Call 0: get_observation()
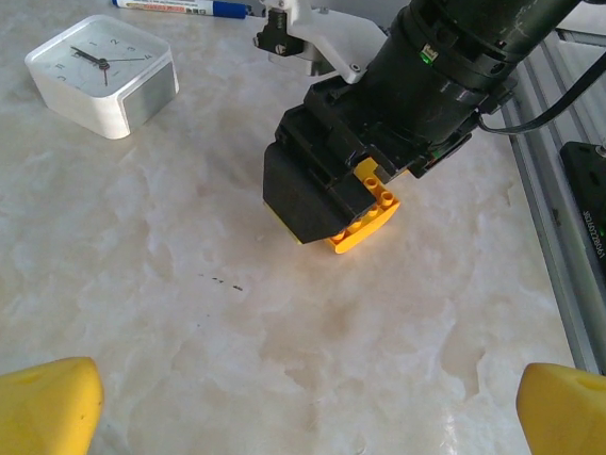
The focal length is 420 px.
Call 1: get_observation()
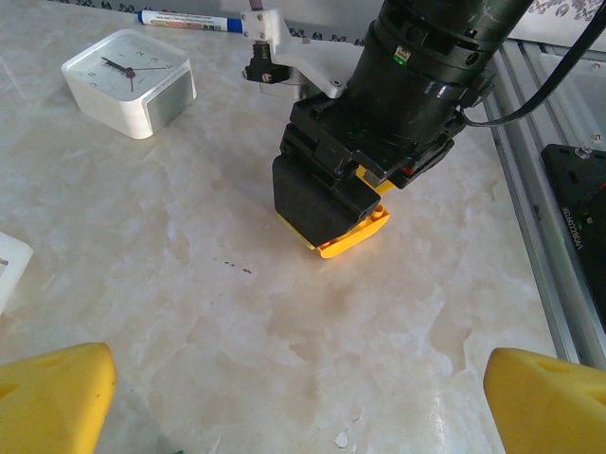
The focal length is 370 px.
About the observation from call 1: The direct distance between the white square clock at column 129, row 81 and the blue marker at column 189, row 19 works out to 0.16 metres.
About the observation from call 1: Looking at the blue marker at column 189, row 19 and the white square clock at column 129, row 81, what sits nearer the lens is the white square clock.
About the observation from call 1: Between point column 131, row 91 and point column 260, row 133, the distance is 0.11 metres.
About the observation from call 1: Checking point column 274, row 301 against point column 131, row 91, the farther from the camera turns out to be point column 131, row 91.
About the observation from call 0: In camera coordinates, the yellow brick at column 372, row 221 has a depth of 0.29 metres.
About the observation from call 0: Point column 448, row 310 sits 0.27 metres from the camera.
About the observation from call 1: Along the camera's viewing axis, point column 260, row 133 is 0.34 metres out.
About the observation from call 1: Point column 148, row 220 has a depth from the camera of 0.28 metres.
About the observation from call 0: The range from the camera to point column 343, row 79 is 0.21 metres.
